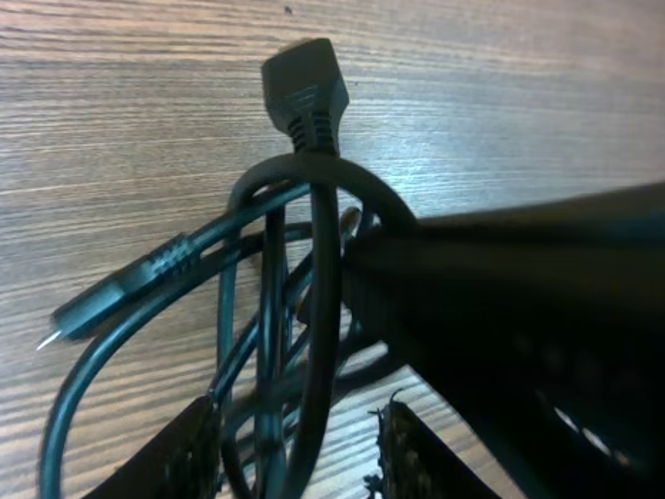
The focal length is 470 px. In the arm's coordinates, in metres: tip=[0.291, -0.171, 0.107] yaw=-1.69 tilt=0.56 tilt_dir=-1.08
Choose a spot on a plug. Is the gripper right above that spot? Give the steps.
Plug: at (303, 87)
Spot straight below the gripper: (302, 422)
Error right in the picture ≈ 0.010 m
Error up in the picture ≈ 0.071 m
Picture right, in the arm's axes = (cos(yaw), sin(yaw)) = (cos(-1.69), sin(-1.69)) = (-0.119, -0.993)
Picture up, in the arm's axes = (-sin(yaw), cos(yaw)) = (0.993, -0.119)
Move = error right × picture right + error up × picture up = 0.010 × (-0.119, -0.993) + 0.071 × (0.993, -0.119) = (0.069, -0.018) m
Target = tip + move = (0.291, -0.171) + (0.069, -0.018) = (0.360, -0.189) m
Length of the move = √(0.069² + (-0.018)²) = 0.071 m
Lined up (within 0.02 m)? 0.071 ≥ 0.02, so no
